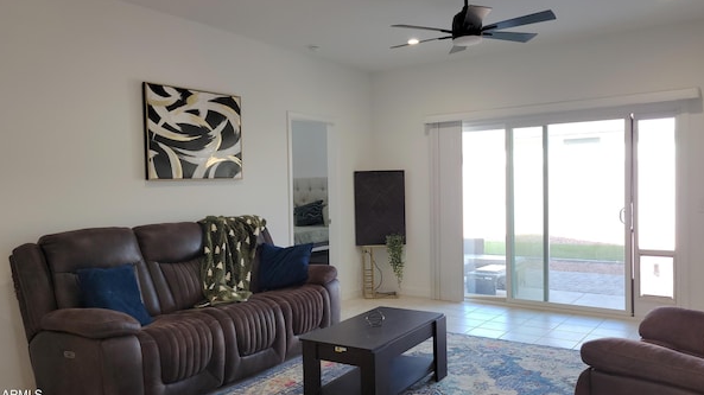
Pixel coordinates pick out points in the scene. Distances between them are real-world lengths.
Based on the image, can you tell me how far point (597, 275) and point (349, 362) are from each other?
347cm

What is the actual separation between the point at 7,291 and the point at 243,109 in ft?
7.99

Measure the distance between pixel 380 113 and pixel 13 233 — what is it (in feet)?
14.1

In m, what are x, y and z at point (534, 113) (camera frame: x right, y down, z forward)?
(1.89, -0.87, 5.65)

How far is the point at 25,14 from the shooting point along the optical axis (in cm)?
350

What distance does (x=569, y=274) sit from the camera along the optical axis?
5.59 metres

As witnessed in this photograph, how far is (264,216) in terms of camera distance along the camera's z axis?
5.22 metres

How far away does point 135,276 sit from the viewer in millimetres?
3623

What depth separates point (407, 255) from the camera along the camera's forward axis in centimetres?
651

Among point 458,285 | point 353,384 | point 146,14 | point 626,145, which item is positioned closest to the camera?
point 353,384

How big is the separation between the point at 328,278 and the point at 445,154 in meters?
2.50

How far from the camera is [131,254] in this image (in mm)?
3714

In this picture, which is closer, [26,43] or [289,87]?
[26,43]

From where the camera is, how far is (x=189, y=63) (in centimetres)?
454

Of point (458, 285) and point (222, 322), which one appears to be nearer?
point (222, 322)

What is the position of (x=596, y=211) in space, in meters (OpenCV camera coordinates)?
(2.43, 0.14, 5.42)

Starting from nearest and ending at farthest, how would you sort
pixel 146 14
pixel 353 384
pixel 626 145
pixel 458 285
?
pixel 353 384, pixel 146 14, pixel 626 145, pixel 458 285

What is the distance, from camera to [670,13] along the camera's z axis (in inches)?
182

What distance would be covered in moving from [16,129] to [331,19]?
2.49 metres

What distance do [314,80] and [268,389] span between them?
11.3 ft

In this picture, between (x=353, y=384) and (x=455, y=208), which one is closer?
(x=353, y=384)

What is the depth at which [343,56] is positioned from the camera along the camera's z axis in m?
5.85

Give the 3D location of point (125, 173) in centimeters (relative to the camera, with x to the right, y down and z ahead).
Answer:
(-169, -18, 405)
